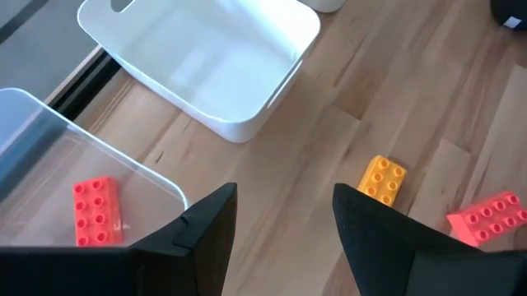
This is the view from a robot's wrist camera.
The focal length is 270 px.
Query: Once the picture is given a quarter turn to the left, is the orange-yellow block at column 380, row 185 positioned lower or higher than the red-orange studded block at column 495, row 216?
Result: Lower
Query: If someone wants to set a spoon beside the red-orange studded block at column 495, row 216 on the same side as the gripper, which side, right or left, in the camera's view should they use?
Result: Left
